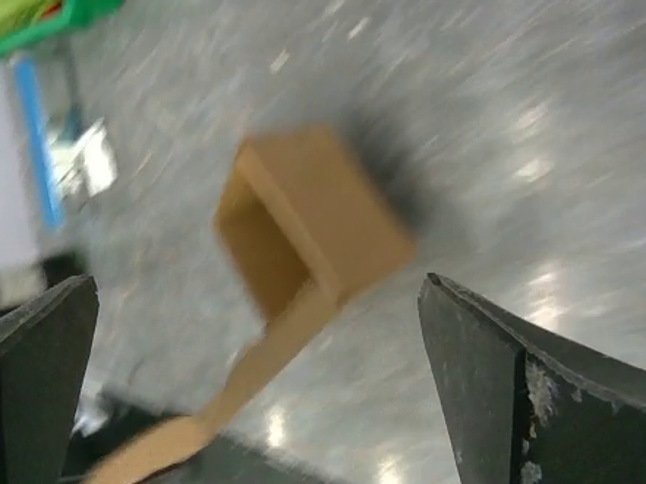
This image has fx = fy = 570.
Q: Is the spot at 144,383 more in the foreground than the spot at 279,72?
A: nope
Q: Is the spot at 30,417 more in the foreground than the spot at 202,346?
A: yep
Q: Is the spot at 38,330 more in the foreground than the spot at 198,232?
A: yep
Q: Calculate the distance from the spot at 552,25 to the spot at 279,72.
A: 7.6 inches
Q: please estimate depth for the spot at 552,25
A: 11.7 inches
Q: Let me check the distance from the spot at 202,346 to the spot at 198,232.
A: 4.7 inches
